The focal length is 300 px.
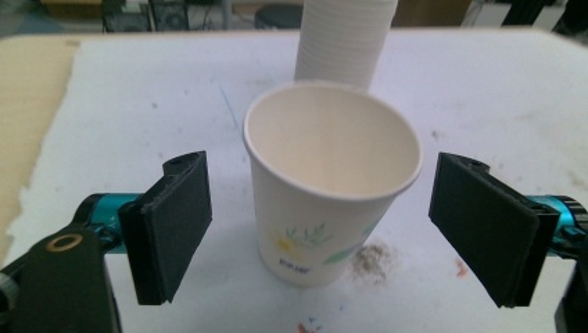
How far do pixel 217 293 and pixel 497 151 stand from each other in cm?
25.9

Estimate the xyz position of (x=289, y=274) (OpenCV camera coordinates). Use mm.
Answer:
(-3, 53, 148)

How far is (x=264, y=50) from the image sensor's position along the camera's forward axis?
37.0 centimetres

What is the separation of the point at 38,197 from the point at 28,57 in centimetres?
21.3

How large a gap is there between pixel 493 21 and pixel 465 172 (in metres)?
2.539

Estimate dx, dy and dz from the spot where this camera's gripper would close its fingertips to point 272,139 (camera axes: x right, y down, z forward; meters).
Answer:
(-0.020, -0.020, 0.026)

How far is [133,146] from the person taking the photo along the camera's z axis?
0.711ft

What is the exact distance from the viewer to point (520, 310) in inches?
6.29

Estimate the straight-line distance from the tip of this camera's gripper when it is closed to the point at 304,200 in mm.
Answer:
15

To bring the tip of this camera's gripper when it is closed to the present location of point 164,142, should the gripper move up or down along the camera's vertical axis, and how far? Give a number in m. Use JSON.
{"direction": "up", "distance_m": 0.025}

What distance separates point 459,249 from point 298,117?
0.282 ft

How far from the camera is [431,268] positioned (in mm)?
172

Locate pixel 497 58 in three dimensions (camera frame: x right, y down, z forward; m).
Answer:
(0.302, -0.160, 0.445)

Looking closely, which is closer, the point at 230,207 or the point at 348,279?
the point at 348,279

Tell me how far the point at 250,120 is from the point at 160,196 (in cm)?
5.7

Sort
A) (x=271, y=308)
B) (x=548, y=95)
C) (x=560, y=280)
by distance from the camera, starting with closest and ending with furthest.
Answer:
(x=271, y=308) → (x=560, y=280) → (x=548, y=95)

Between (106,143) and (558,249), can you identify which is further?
(106,143)

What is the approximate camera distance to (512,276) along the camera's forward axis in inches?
2.75

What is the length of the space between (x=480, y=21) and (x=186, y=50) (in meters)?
2.323

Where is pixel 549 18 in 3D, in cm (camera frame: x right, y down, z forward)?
(183.6, -106.0, 215.0)

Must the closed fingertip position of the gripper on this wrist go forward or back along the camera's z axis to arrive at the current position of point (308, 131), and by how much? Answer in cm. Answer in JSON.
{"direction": "forward", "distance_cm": 3.4}

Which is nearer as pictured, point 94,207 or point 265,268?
point 94,207

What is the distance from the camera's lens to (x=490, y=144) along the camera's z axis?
0.273 metres

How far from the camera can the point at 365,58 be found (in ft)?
0.800

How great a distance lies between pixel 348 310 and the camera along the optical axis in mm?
149

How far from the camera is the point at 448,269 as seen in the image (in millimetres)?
173

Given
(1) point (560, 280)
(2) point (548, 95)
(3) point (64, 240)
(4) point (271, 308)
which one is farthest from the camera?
(2) point (548, 95)
